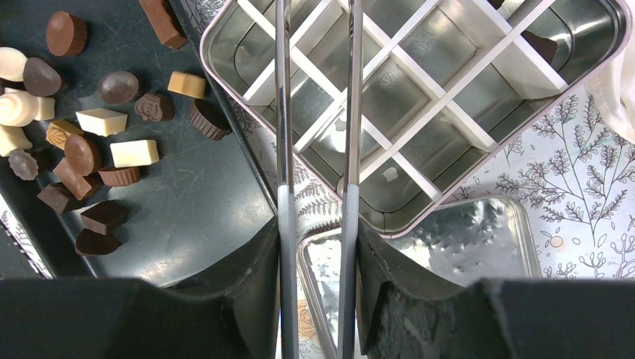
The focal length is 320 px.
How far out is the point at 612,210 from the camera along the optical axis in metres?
0.238

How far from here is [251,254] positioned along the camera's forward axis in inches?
3.76

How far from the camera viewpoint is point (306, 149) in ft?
0.759

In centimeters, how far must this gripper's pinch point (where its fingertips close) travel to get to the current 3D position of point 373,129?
8.2

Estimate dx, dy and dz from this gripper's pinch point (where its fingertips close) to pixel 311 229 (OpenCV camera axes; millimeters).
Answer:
(-7, 22, 130)

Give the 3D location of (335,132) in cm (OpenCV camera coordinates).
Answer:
(1.1, -4.0, 25.6)

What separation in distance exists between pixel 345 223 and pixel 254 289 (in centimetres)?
4.6

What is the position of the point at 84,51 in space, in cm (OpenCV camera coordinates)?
(-20.3, -11.3, 27.6)

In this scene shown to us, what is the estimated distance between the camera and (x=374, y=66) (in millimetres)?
194

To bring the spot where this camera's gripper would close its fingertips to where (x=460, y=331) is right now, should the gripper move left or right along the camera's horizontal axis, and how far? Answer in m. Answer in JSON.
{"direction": "right", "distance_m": 0.019}

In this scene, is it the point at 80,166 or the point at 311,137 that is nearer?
the point at 311,137

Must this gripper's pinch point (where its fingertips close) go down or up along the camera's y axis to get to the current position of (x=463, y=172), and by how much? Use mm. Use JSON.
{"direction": "up", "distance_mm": 25}

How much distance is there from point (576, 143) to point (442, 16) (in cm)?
13.4

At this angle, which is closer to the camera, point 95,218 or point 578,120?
point 578,120

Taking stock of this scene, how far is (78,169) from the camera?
0.932 ft

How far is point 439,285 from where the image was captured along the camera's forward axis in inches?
2.84

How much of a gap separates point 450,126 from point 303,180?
0.399ft

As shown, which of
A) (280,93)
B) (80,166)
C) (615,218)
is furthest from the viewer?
(80,166)

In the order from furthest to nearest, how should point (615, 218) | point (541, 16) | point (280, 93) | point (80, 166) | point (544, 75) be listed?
point (80, 166) > point (615, 218) > point (541, 16) > point (544, 75) > point (280, 93)

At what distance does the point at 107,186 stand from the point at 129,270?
0.285 feet

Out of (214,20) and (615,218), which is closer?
(214,20)

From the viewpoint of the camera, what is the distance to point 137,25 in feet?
0.865

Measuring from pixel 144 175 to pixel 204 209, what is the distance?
0.207 ft

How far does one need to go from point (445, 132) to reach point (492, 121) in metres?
0.033

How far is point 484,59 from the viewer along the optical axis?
0.183 m

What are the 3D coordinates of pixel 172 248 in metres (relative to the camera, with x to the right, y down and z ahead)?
(-0.141, 0.063, 0.308)

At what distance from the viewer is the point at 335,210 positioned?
0.273 m
